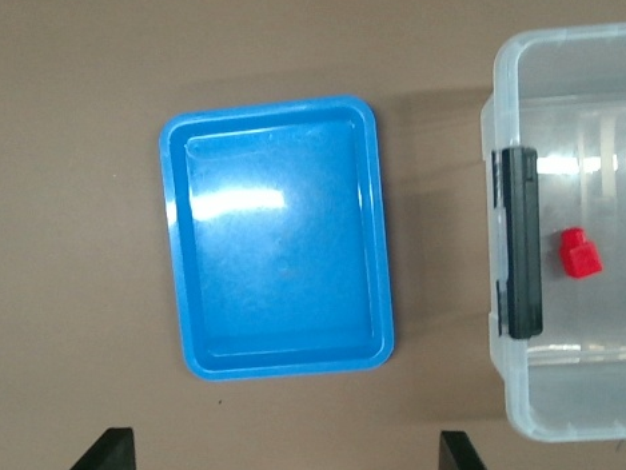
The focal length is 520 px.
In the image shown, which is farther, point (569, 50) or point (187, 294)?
point (187, 294)

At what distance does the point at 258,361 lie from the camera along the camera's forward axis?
25.68 inches

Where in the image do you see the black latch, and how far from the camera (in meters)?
(521,242), 0.473 meters

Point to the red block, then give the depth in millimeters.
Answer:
(581, 253), 594 millimeters

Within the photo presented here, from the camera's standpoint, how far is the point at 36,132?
2.220ft

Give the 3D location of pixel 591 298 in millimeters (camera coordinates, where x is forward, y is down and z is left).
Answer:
(630, 79, -346)

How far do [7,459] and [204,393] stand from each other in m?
0.297

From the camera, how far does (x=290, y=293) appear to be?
661 mm

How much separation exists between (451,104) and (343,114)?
0.134 meters

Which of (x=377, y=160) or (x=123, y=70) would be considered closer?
(x=377, y=160)

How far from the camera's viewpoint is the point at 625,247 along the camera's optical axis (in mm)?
627

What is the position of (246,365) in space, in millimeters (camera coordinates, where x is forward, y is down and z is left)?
(650, 166, 85)

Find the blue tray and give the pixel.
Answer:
(276,255)

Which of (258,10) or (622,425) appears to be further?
(258,10)

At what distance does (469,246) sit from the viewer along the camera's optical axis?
0.645 meters

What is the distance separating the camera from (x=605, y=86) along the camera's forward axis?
23.05 inches

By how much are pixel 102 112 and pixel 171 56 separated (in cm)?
11.4

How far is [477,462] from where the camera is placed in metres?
0.125

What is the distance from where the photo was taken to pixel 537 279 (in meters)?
0.476

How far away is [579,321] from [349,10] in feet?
1.570
